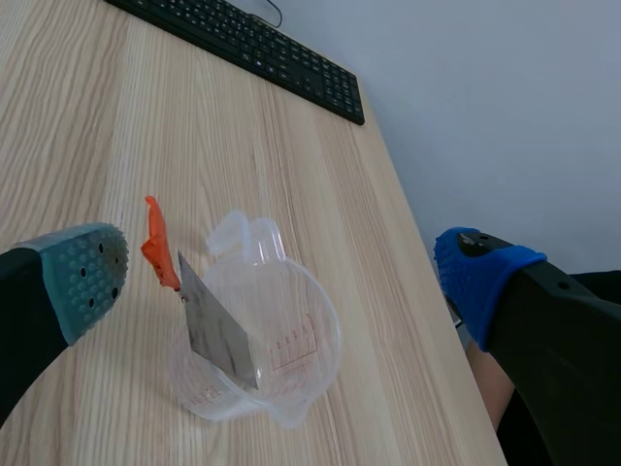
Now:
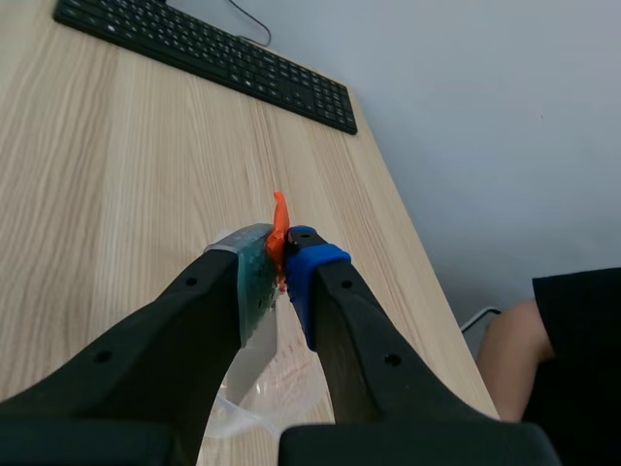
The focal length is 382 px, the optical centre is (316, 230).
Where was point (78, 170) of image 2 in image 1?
[83, 138]
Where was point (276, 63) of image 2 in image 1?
[287, 45]
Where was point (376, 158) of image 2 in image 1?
[382, 151]
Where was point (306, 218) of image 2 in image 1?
[311, 207]
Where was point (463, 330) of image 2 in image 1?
[456, 326]
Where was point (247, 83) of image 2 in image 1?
[258, 63]
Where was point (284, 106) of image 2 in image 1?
[294, 90]
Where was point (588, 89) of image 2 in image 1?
[596, 98]
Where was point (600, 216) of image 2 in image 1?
[595, 226]
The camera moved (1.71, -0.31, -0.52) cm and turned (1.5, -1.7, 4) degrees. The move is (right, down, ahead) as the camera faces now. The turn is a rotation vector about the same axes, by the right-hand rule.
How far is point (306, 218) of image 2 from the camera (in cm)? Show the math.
Match in image 1: (311, 207)
Lens distortion: small
With the camera's turn undone = (311, 207) rotated by (-1.5, 1.7, -4) degrees = (321, 217)
Disparity in x = 321 - 306 = 15 px
Pixels from centre = 321 - 316 = 5 px
Depth = (focal length * move right - pixels from centre * move ahead) / disparity = (382 * 1.71 - 5 * (-0.52)) / 15 = (653.22 - (-2.6)) / 15 = 655.82 / 15 = 43.7 cm
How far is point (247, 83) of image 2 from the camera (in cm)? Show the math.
Match in image 1: (258, 63)
Lens distortion: small
With the camera's turn undone = (258, 63) rotated by (-1.5, 1.7, -4) degrees = (259, 79)
Disparity in x = 259 - 247 = 12 px
Pixels from centre = 259 - 316 = -57 px
Depth = (focal length * move right - pixels from centre * move ahead) / disparity = (382 * 1.71 - (-57) * (-0.52)) / 12 = (653.22 - 29.64) / 12 = 623.58 / 12 = 52.0 cm
